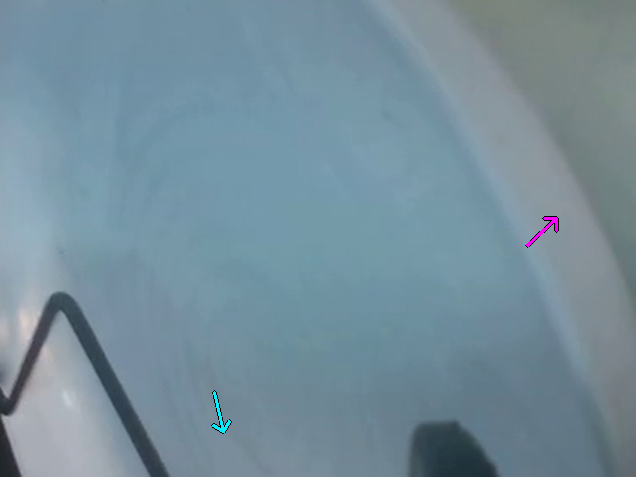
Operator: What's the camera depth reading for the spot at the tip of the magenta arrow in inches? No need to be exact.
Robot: 5 inches
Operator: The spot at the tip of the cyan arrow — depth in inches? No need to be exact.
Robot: 8 inches
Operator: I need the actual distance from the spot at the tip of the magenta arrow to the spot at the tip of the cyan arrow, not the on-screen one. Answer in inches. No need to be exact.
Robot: 4 inches
